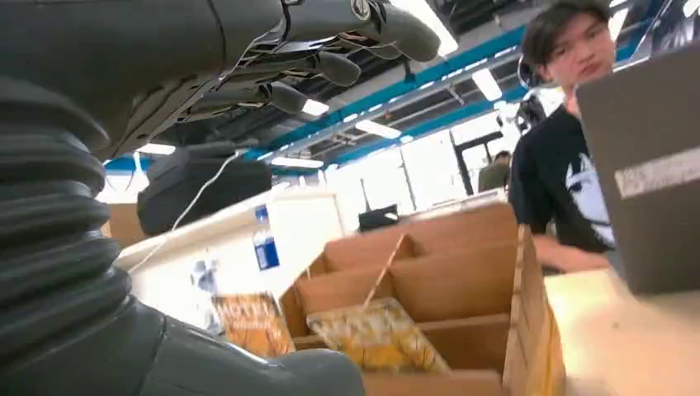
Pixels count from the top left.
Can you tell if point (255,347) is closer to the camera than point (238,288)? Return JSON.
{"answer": true}

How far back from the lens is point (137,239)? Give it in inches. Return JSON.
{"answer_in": 34.6}

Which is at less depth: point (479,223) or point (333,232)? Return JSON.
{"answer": "point (479,223)"}

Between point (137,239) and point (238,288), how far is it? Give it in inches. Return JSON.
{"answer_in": 11.2}

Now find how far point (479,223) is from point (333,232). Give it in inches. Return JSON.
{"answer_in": 16.9}

